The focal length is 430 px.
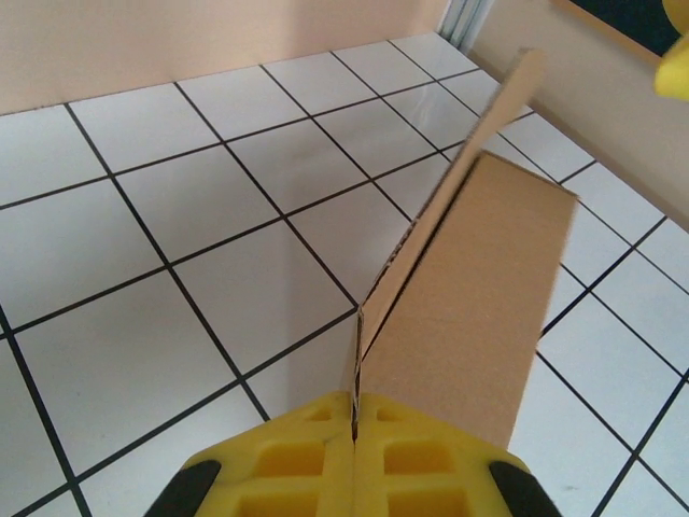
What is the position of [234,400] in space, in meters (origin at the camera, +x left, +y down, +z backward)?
(0.067, 0.086, -0.263)

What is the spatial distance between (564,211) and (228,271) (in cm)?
22.3

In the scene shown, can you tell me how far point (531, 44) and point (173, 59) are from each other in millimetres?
456

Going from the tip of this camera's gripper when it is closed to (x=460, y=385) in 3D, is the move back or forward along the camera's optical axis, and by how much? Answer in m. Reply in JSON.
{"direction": "forward", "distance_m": 0.040}

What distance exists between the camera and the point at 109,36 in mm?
356

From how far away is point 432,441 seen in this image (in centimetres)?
7.1

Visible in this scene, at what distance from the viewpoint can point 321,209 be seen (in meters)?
0.370

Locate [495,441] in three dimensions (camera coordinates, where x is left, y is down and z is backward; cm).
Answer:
(-4.6, 5.4, -12.6)

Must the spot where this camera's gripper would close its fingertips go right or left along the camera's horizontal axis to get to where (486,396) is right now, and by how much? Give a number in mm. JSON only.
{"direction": "right", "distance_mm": 44}

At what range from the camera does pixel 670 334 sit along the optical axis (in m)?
0.378

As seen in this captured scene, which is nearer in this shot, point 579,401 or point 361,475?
point 361,475

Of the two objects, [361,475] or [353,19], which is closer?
[361,475]

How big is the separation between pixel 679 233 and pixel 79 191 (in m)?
0.597

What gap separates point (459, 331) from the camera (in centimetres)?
14.4

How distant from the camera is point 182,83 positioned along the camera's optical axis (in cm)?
42.4

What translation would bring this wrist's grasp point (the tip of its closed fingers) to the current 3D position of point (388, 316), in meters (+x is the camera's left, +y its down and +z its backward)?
(-0.014, -0.016, -0.049)

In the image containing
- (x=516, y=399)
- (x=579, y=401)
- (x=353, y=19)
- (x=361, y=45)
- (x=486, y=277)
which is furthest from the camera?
(x=361, y=45)

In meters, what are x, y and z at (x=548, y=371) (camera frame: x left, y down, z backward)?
(-0.159, 0.085, -0.327)

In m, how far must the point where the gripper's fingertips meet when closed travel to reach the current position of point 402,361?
0.043

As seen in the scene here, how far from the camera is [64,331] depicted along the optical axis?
0.862 ft

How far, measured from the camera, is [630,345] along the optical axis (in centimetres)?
36.0

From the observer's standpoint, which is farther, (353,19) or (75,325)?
(353,19)

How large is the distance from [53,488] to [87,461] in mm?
18

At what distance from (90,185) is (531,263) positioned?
1.052ft

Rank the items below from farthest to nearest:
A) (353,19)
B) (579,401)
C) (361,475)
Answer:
(353,19)
(579,401)
(361,475)

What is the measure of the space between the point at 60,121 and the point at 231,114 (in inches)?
5.72

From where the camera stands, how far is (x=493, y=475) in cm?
6.0
